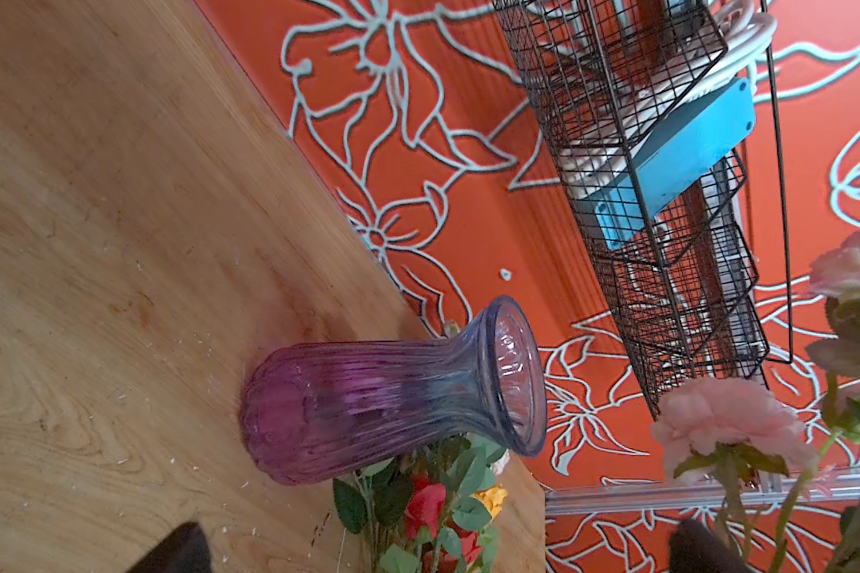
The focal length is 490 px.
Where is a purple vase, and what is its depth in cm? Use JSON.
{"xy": [345, 405], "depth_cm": 34.5}
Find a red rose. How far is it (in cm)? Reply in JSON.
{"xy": [427, 502], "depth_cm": 48.3}
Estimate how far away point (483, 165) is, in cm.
54.4
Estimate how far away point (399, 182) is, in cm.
57.4
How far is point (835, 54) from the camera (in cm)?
41.5
